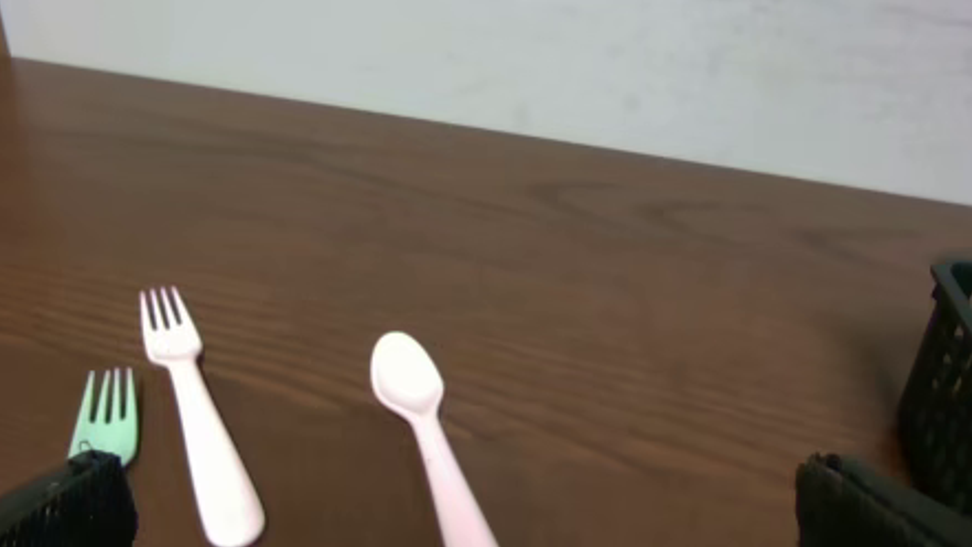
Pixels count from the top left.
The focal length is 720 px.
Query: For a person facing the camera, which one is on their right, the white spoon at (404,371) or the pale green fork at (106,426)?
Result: the pale green fork
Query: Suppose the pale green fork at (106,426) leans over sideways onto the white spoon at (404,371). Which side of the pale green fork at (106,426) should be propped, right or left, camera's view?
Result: right
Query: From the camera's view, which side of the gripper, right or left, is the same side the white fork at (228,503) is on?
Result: left
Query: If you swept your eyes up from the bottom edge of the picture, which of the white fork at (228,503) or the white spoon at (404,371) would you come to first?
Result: the white fork
